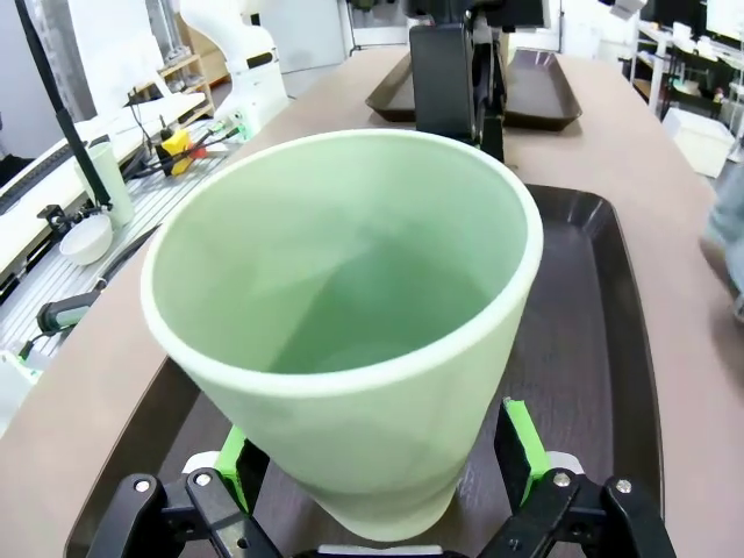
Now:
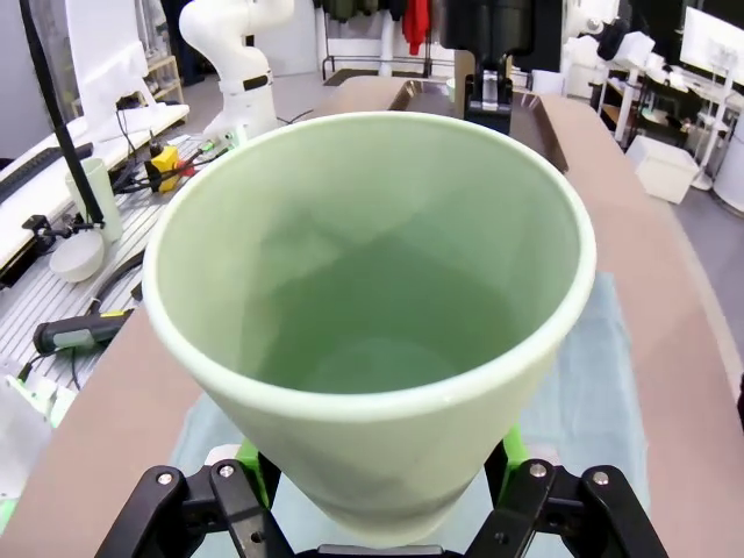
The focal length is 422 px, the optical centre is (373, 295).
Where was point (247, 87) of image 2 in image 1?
[251, 65]
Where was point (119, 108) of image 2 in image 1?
[132, 101]
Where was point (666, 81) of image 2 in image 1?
[695, 51]
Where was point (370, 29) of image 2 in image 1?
[395, 16]
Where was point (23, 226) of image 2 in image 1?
[38, 215]
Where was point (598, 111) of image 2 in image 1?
[630, 82]
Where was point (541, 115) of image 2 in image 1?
[556, 71]
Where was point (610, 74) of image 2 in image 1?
[639, 48]
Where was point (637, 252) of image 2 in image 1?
[662, 195]
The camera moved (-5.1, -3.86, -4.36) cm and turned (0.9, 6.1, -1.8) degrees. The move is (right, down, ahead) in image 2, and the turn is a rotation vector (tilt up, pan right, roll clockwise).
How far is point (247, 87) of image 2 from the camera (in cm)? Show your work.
Match in image 1: (251, 65)
Lens distortion: too large to triangulate
Depth by eye ≈ 78.6 cm
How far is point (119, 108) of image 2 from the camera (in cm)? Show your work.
Match in image 1: (132, 101)
Lens distortion: too large to triangulate
Depth by eye ≈ 88.4 cm
